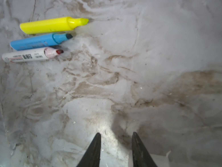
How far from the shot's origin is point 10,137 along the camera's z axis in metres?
0.183

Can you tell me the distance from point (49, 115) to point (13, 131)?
9.5 cm

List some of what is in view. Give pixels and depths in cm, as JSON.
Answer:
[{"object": "yellow pen", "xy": [48, 26], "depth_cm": 13.9}]

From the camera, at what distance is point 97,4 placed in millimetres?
124

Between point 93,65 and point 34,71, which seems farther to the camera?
point 34,71

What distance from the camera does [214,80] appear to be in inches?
3.02

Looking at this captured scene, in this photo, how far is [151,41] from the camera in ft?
0.319

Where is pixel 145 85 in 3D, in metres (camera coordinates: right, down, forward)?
(0.036, 0.001, 0.098)

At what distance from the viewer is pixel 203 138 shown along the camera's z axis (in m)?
0.078

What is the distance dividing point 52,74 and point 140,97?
0.132 metres

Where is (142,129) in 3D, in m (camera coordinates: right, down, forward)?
(0.033, 0.045, 0.098)

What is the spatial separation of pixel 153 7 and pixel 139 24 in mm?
20

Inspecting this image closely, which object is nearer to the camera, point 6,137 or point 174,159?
point 174,159

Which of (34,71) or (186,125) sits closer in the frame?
(186,125)

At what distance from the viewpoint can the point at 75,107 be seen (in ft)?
0.429

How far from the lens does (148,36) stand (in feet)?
0.323

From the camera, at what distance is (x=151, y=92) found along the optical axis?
0.096 metres
